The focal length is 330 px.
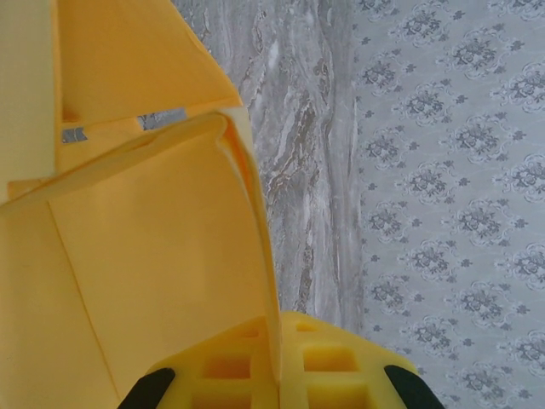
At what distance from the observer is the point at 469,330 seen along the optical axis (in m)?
0.475

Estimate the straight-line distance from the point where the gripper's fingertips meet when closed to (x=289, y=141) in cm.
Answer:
25.3

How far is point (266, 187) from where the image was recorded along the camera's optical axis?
290mm

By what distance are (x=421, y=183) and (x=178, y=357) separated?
0.494 m

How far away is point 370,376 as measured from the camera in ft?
0.195

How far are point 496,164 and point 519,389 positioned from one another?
0.310m

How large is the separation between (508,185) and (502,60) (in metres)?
0.165

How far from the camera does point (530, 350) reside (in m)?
0.440

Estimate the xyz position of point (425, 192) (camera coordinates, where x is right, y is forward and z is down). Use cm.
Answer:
(22.6, 49.3, -1.9)

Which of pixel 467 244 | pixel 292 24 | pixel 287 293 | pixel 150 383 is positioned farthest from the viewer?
pixel 467 244

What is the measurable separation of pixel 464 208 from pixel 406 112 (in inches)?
6.41

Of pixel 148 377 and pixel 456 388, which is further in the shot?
pixel 456 388

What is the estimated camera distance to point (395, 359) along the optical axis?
0.065 metres

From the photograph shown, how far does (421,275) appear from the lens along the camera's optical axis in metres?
0.503

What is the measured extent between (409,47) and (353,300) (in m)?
0.385

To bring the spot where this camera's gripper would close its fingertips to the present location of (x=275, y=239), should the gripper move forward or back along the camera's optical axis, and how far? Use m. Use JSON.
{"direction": "forward", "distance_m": 0.205}

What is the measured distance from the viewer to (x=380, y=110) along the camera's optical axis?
518 millimetres

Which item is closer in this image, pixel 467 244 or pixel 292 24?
pixel 292 24

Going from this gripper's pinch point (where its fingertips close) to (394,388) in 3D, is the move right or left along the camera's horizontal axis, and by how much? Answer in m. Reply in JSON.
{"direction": "right", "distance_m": 0.019}

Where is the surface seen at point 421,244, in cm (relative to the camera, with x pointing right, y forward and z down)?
(22.4, 50.0, 5.9)

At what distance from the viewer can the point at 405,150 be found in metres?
0.503

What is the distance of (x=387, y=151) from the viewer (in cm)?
51.6

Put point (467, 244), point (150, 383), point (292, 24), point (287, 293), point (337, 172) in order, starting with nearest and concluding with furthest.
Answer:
point (150, 383) → point (287, 293) → point (292, 24) → point (337, 172) → point (467, 244)

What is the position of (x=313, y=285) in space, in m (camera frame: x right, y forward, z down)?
(0.044, 0.367, 0.088)

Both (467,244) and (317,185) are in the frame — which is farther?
(467,244)

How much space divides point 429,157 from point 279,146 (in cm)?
28.6

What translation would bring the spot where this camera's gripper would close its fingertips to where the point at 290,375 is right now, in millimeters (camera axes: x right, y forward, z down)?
(2, -33, -4)
